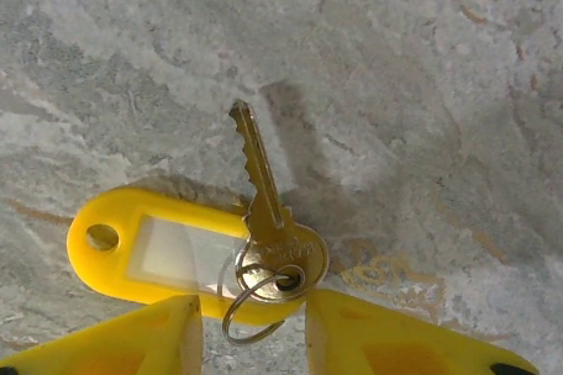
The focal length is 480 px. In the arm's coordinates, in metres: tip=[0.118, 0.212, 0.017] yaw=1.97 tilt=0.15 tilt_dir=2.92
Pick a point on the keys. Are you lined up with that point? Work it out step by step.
Keys: pixel (273, 233)
Spot straight below the gripper: (253, 304)
Gap right in the image ≈ 0.004 m
Gap up in the image ≈ 0.017 m
Image right, in the arm's axes = (cos(yaw), sin(yaw)) = (cos(1.97), sin(1.97)) = (-0.389, 0.921)
Image up, in the arm's axes = (-sin(yaw), cos(yaw)) = (-0.921, -0.389)
Move = gap right · image right + gap up · image up = 0.004 · (-0.389, 0.921) + 0.017 · (-0.921, -0.389) = (-0.017, -0.003) m
Target = tip + move = (0.118, 0.212) + (-0.017, -0.003) = (0.101, 0.209) m
Length of the move = √((-0.017)² + (-0.003)²) = 0.017 m
Lined up (within 0.02 m)? 0.017 < 0.02, so yes
